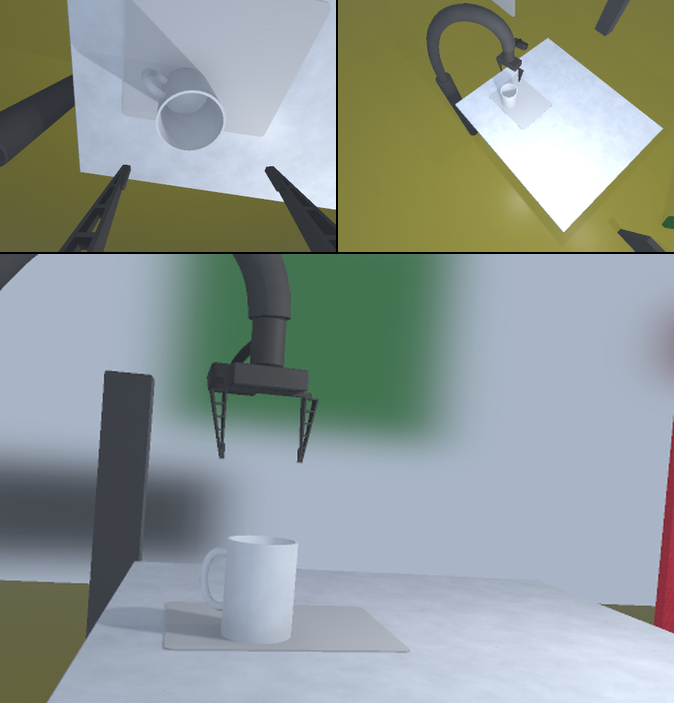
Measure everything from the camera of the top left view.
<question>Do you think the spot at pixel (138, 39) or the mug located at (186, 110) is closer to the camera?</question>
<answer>the spot at pixel (138, 39)</answer>
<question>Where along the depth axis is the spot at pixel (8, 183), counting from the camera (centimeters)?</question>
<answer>170.1 cm</answer>
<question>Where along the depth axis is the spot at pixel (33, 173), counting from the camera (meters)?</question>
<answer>1.631 m</answer>
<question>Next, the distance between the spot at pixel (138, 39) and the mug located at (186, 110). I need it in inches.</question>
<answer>5.4 in</answer>
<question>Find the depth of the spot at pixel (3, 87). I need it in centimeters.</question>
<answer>124.3 cm</answer>
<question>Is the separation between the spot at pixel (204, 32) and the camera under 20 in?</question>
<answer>yes</answer>
